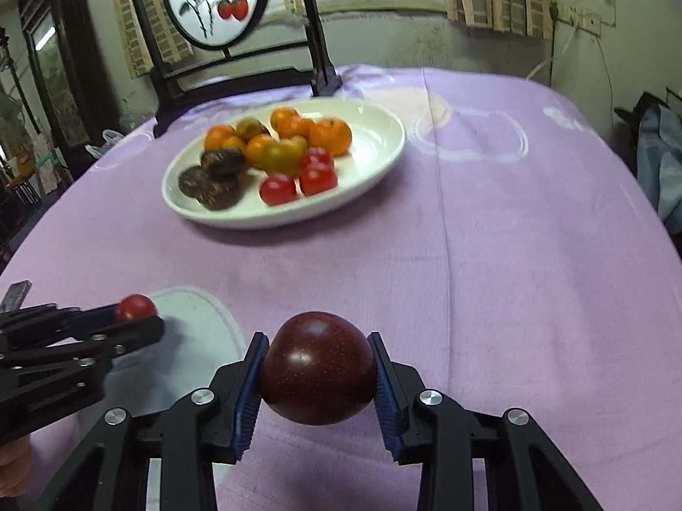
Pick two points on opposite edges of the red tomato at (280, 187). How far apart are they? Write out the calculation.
True size ≈ 3.0 cm
Endpoints: (260, 193), (295, 184)
Apparent size = sqrt((295 - 260)^2 + (193 - 184)^2) = 36 px
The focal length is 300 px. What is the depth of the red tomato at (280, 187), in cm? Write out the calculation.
Depth = focal length * true size / apparent size = 300 * 3.0 / 36 = 25.0 cm
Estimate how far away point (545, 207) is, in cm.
20.3
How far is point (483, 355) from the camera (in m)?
0.146
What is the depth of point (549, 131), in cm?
27.5
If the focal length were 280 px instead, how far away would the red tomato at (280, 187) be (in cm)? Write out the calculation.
Depth = focal length * true size / apparent size = 280 * 3.0 / 36 = 23.3 cm
